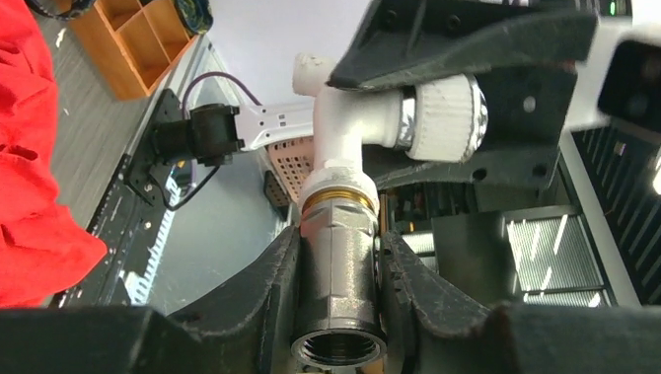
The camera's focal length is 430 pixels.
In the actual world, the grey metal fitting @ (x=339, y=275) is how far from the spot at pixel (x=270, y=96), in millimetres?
916 mm
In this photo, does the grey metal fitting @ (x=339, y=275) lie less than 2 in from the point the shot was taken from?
no
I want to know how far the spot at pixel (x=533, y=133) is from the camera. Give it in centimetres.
20.7 cm
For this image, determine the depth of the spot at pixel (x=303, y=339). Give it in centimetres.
10.8 cm
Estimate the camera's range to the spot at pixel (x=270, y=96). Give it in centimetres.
99.0 cm
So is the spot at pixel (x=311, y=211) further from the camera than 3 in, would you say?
yes
